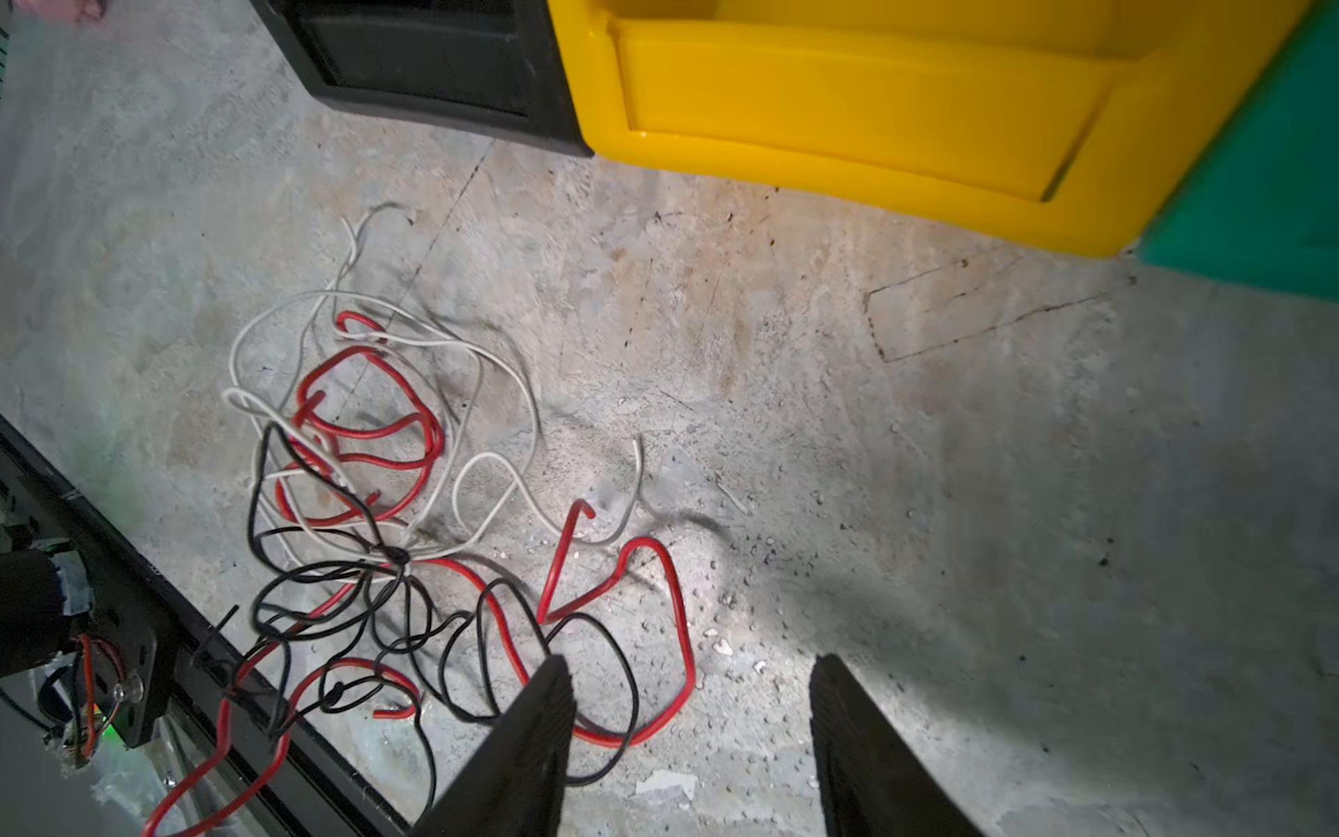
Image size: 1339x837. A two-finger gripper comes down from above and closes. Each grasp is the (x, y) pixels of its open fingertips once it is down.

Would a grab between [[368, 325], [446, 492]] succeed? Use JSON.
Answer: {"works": true}

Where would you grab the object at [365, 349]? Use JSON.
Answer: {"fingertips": [[370, 390], [462, 399]]}

